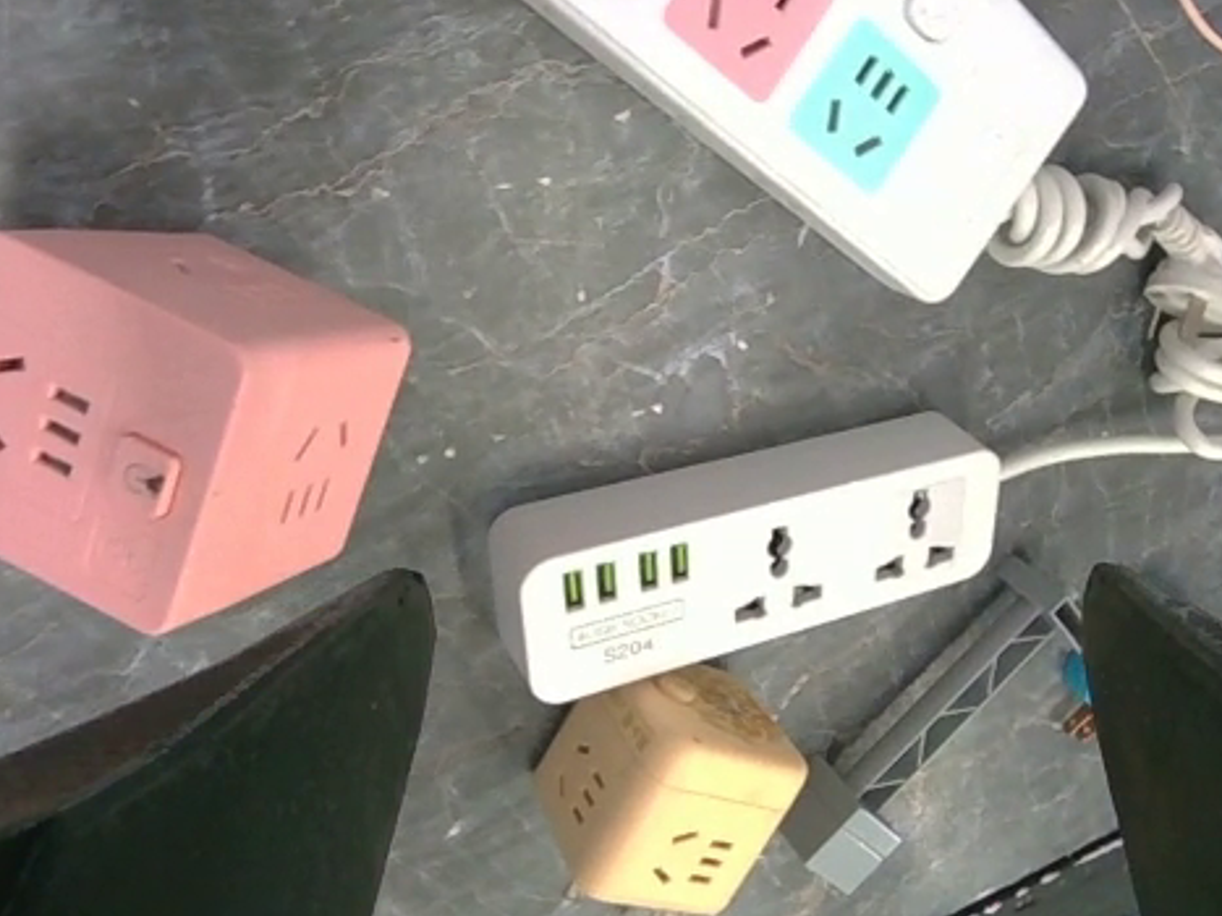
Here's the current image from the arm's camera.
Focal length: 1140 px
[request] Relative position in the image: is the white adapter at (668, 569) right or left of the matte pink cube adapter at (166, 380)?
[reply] Right.
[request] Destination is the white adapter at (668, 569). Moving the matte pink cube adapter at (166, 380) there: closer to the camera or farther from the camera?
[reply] Farther.
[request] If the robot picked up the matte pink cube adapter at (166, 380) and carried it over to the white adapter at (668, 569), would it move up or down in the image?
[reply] Down.
